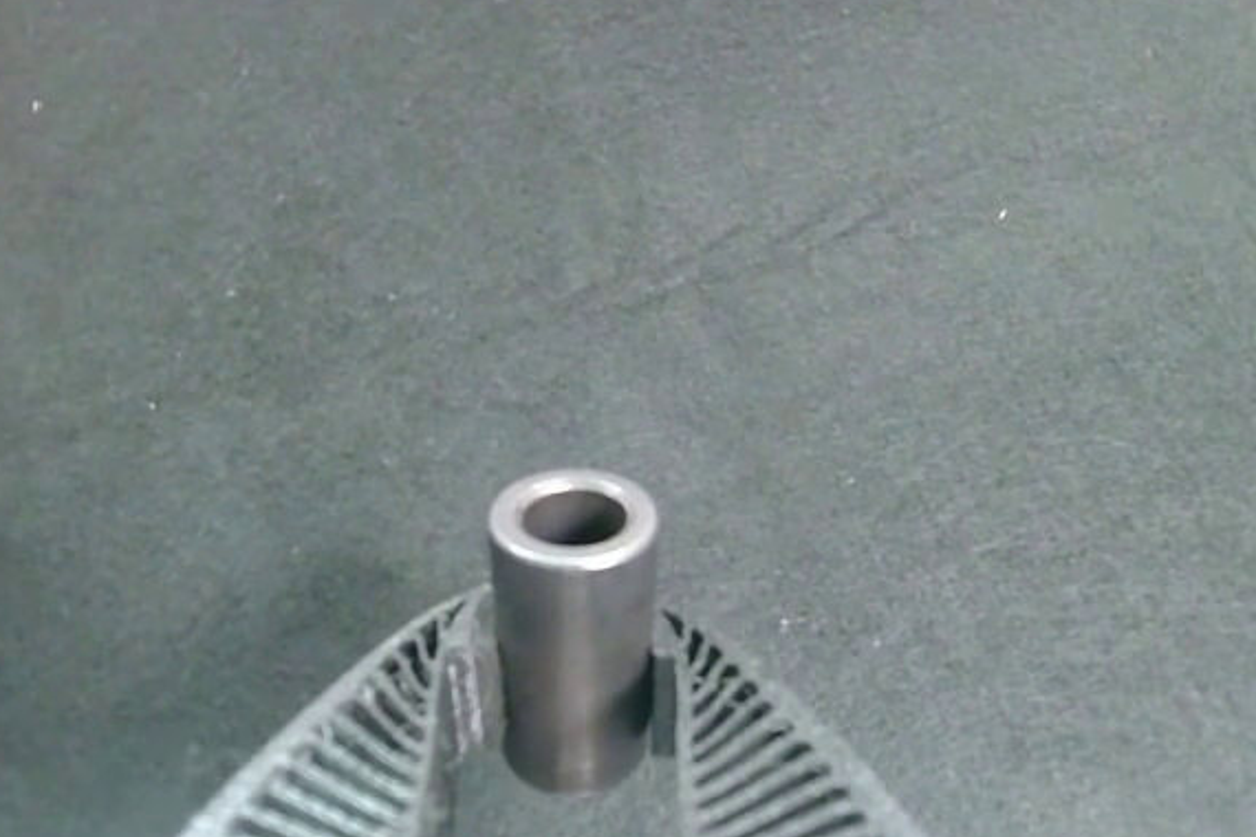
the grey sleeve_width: 19 mm
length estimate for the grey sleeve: 42 mm
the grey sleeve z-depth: 114 mm
